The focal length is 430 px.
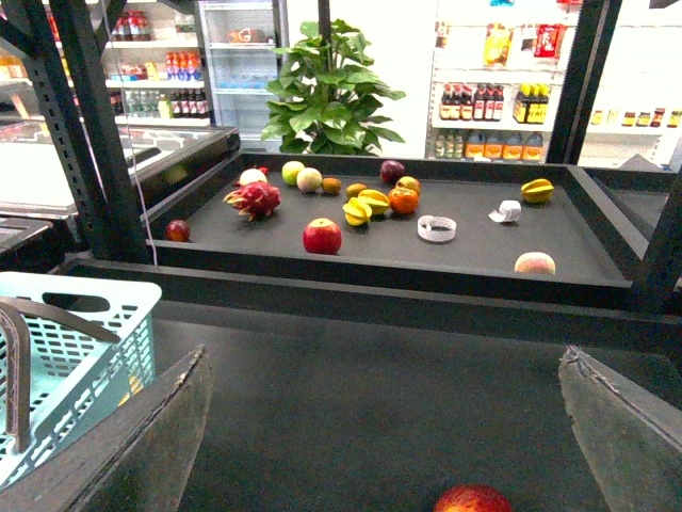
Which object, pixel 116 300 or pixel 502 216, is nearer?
pixel 116 300

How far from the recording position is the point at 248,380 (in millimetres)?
684

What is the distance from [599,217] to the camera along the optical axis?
1.093 m

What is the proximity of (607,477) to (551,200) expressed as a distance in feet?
4.545

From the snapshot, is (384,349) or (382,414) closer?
(382,414)

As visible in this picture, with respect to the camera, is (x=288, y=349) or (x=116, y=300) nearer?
(x=116, y=300)

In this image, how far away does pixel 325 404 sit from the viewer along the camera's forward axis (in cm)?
64.2

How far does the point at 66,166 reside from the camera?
2.697 ft

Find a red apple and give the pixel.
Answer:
(471, 499)

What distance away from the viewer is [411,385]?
2.200 ft

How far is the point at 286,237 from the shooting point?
110.2 cm

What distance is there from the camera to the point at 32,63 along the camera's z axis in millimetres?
722

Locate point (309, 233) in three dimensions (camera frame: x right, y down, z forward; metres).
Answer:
(-0.075, -0.066, 0.998)

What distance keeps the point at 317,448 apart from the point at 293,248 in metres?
0.560

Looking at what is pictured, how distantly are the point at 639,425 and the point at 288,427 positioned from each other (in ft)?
1.928

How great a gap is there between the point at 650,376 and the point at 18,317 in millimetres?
854

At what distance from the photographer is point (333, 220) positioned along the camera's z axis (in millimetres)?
1191

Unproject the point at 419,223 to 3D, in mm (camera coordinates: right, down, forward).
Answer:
(205, -99, 1121)
